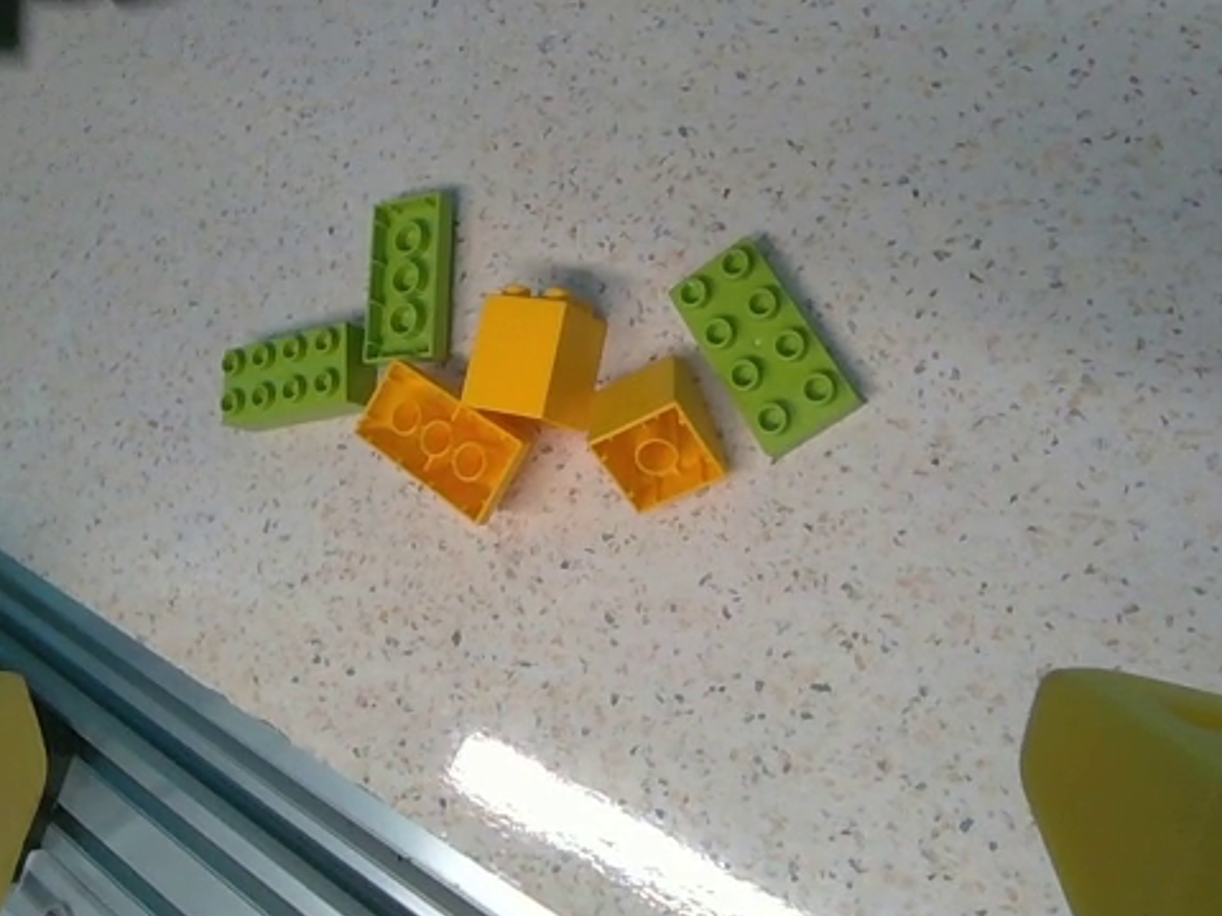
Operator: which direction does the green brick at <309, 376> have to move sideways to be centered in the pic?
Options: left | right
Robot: right
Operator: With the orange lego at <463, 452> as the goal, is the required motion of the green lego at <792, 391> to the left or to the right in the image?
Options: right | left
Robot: left
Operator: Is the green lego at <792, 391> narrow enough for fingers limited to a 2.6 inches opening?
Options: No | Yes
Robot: Yes
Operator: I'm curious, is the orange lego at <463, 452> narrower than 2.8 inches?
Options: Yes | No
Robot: Yes
